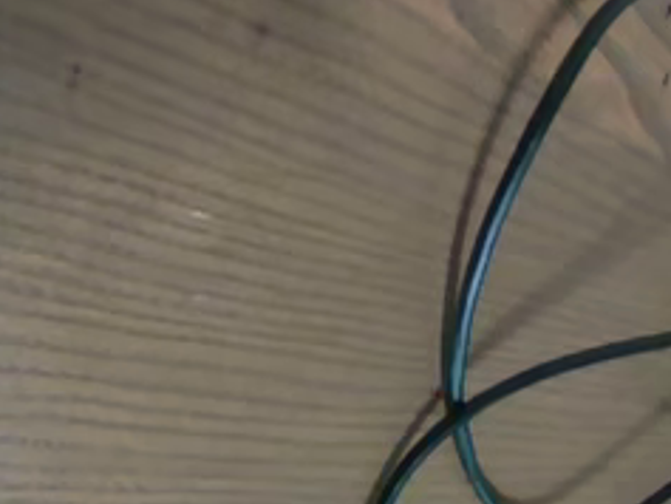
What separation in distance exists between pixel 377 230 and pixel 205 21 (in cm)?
6.9

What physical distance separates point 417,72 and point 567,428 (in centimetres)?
15.7

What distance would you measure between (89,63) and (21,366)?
5.4cm

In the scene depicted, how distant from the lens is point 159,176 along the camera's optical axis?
164 mm

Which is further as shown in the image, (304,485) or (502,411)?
(502,411)

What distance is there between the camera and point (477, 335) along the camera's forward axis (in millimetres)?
254

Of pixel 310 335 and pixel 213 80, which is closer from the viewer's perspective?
pixel 213 80

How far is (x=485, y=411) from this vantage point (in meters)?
0.272

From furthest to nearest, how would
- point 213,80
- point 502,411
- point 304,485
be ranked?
point 502,411
point 304,485
point 213,80

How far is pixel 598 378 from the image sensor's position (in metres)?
0.314

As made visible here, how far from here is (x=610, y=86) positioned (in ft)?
0.844

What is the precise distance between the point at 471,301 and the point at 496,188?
0.097ft

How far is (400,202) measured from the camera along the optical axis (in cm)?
21.3

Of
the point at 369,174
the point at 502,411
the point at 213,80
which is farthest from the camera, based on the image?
the point at 502,411

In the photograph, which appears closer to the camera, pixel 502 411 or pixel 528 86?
pixel 528 86

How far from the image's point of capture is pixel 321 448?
0.734 feet

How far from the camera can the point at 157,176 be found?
163 mm

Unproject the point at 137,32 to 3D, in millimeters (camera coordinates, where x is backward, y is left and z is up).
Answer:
(-151, 33, 36)

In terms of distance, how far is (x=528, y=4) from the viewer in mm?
220

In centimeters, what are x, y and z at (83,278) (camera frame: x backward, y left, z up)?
(-15.9, 4.5, -0.5)

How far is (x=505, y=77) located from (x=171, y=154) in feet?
0.308

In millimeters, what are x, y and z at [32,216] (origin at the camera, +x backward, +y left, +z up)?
(-148, 50, 6)

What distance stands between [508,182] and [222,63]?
93 millimetres
